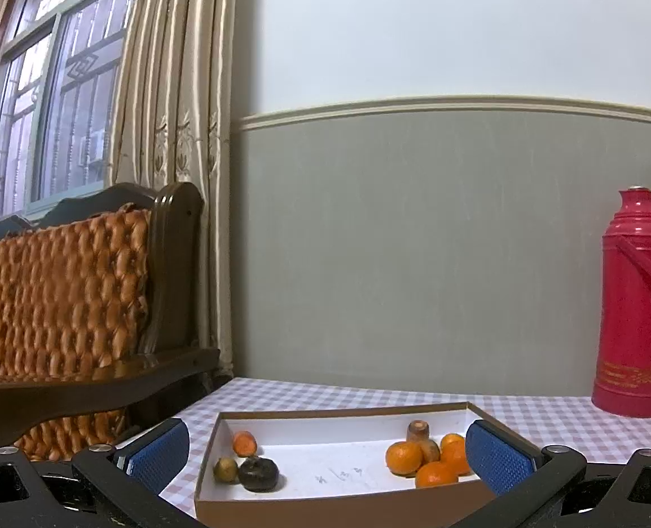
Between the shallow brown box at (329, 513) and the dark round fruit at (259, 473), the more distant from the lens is the dark round fruit.
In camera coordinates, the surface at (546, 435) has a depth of 48.7 cm.
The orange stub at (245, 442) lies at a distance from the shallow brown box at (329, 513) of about 19.1 cm.
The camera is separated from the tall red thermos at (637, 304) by 52.4 cm.
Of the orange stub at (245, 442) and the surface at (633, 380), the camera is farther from the surface at (633, 380).
